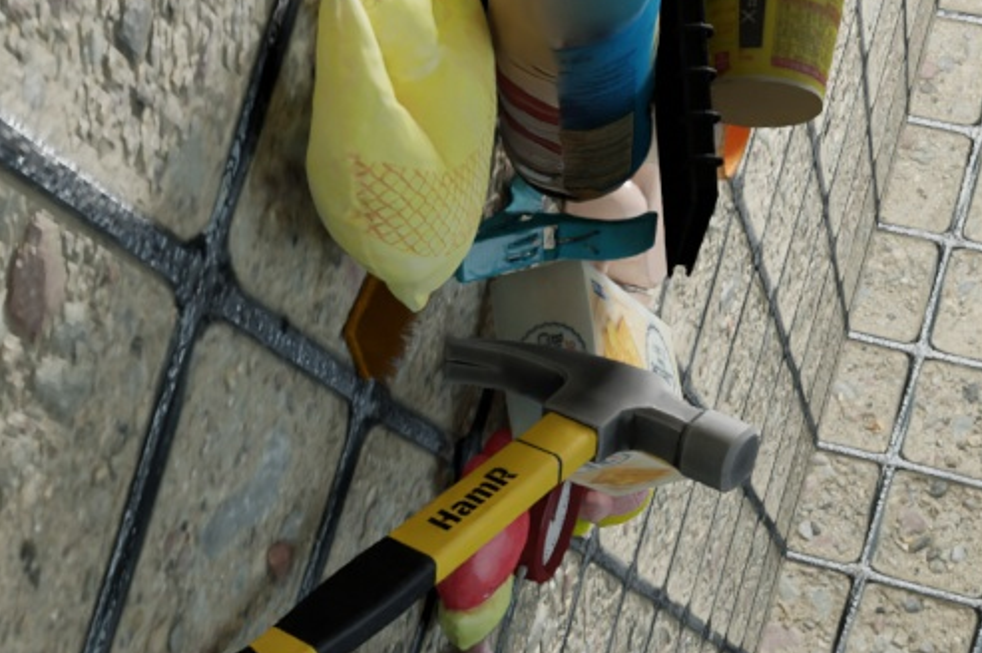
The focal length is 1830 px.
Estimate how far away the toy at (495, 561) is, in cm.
104.1
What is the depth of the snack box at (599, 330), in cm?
108.0
